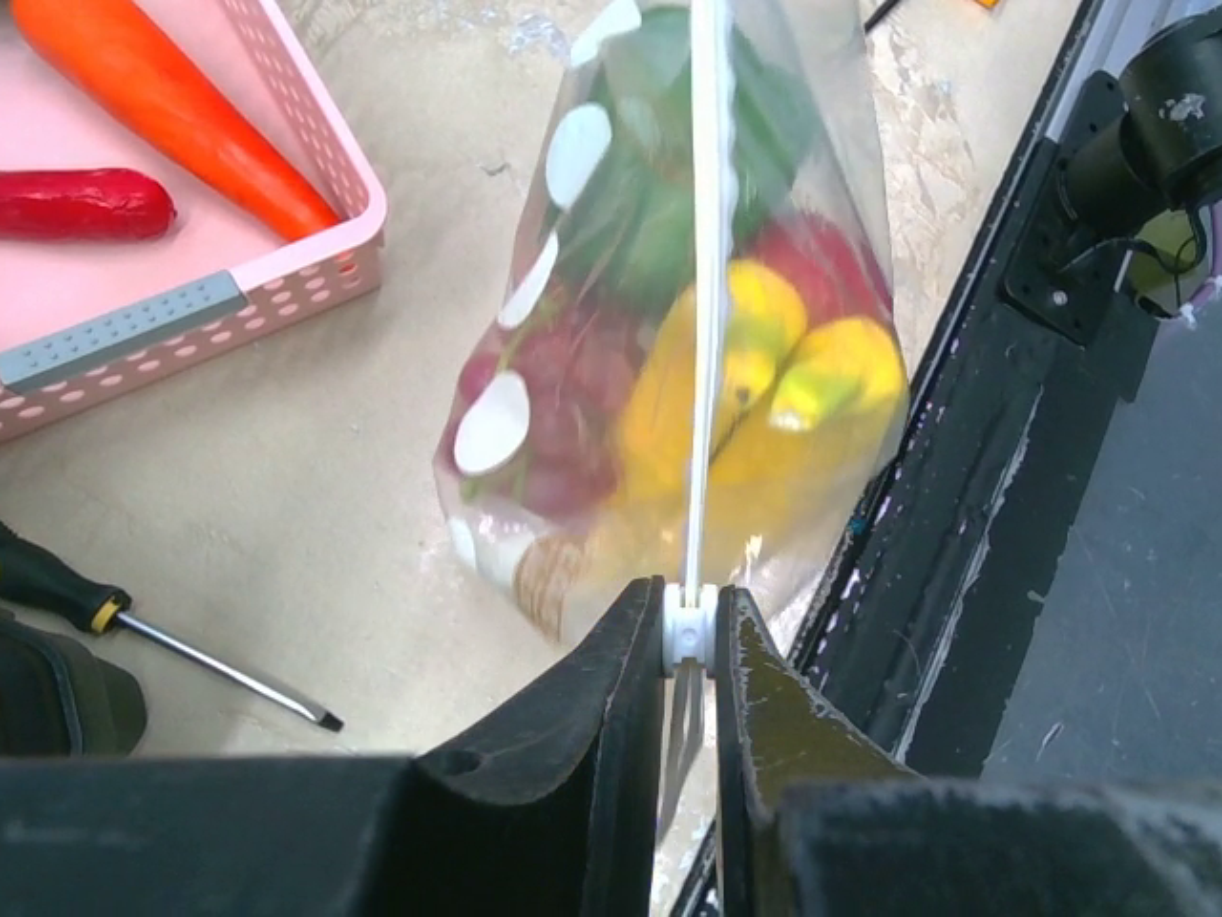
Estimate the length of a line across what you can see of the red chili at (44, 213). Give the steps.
Physical size ≈ 2.8 cm
Edge pixels: (44, 240), (45, 171)
Size in pixels = sqrt((45 - 44)^2 + (240 - 171)^2) = 69 px
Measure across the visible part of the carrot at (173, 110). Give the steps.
Physical size ≈ 3.9 cm
Edge pixels: (147, 143), (203, 75)
Size in pixels = sqrt((203 - 147)^2 + (143 - 75)^2) = 88 px
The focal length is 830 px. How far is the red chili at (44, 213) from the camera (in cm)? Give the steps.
Distance from the camera = focal length * physical size / size in pixels = 830 * 2.8 / 69 = 33.7 cm
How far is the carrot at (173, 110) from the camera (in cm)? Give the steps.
Distance from the camera = focal length * physical size / size in pixels = 830 * 3.9 / 88 = 36.8 cm
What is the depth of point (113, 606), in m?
0.330
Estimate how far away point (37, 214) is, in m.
0.341
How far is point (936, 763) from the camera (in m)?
0.430
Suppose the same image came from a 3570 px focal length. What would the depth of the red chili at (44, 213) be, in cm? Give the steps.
Distance from the camera = focal length * physical size / size in pixels = 3570 * 2.8 / 69 = 144.9 cm
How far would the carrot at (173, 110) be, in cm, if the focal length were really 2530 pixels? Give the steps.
Distance from the camera = focal length * physical size / size in pixels = 2530 * 3.9 / 88 = 112.1 cm
